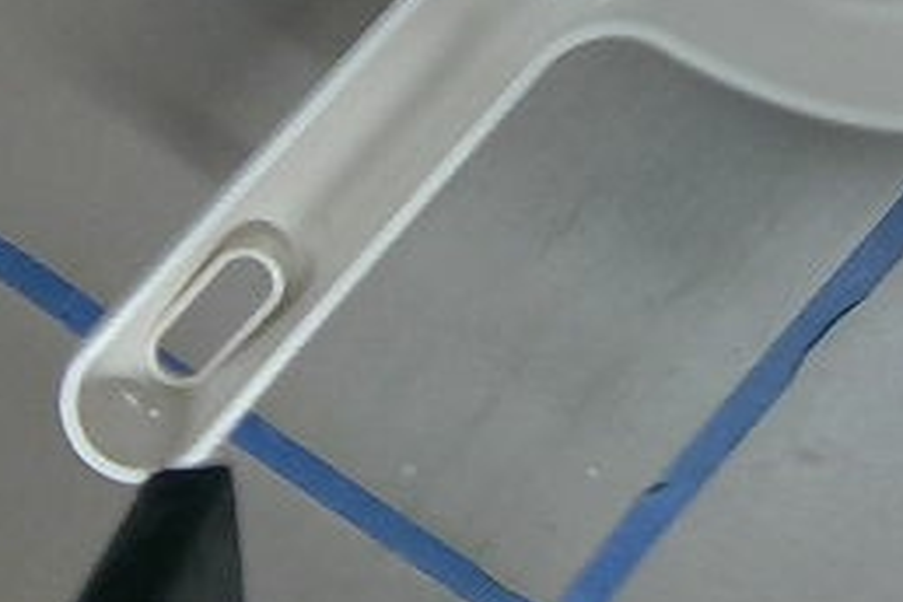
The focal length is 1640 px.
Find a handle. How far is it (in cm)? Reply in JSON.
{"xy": [323, 197], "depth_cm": 31.3}
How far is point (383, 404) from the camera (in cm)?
40.9
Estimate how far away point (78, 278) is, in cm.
40.3
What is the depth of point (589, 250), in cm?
39.7
